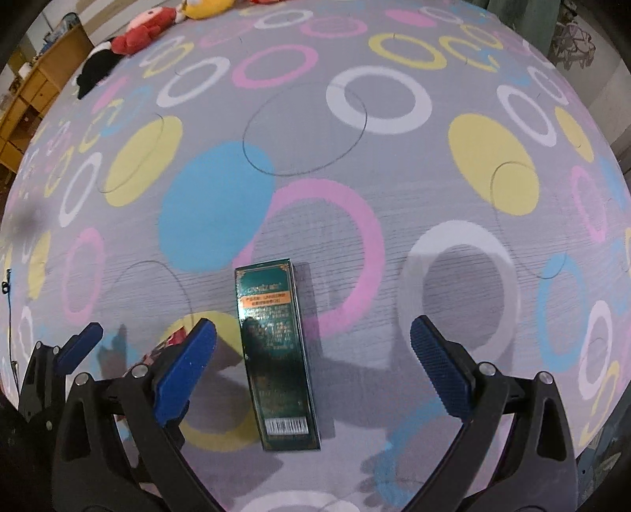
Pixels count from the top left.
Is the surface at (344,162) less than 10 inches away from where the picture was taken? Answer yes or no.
yes
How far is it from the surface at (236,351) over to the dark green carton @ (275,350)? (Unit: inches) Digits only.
1.4
